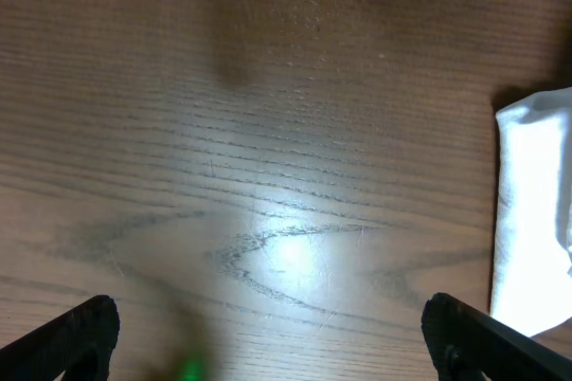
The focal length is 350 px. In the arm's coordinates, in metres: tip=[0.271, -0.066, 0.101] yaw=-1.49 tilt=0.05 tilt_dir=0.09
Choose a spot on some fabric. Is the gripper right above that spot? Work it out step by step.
Fabric: at (550, 282)
Going straight down, the gripper lands at: (270, 172)
Offset right in the picture ≈ 0.185 m
Offset up in the picture ≈ -0.074 m
Picture right, in the arm's axes = (cos(yaw), sin(yaw)) = (cos(-1.49), sin(-1.49)) = (0.081, -0.997)
Picture up, in the arm's axes = (-sin(yaw), cos(yaw)) = (0.997, 0.081)
Move = offset right · picture right + offset up · picture up = 0.185 · (0.081, -0.997) + (-0.074) · (0.997, 0.081) = (-0.059, -0.190) m
Goal = tip + move = (0.271, -0.066) + (-0.059, -0.190) = (0.212, -0.256) m
Distance to move = √((-0.059)² + (-0.190)²) = 0.199 m
Lined up (within 0.02 m)? 0.199 ≥ 0.02, so no
